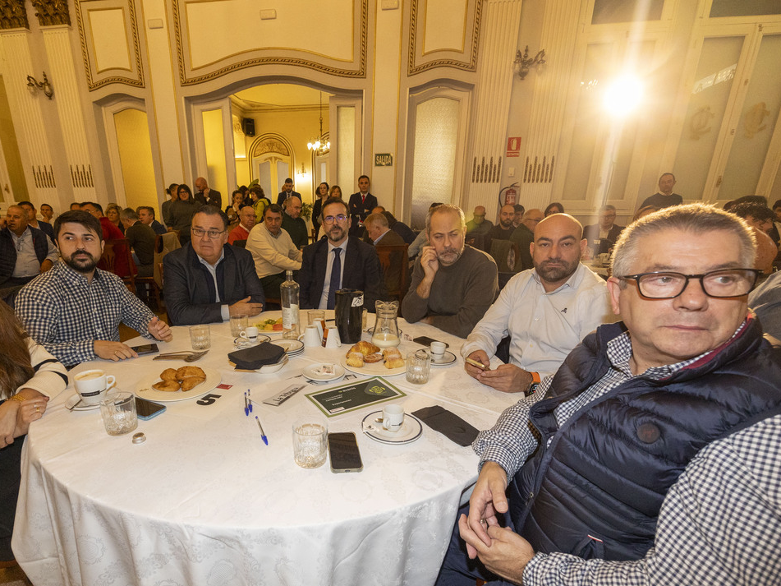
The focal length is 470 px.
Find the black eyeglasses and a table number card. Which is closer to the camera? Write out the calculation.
Black eyeglasses: at (707, 283), depth ~ 54.7 cm
Table number card: at (355, 395), depth ~ 81.7 cm
Compare the depths: 54.7 < 81.7
Closer: black eyeglasses
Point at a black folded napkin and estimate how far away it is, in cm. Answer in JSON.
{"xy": [448, 424], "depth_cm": 73.0}
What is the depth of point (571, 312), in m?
1.061
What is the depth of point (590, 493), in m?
0.581
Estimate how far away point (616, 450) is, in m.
0.553
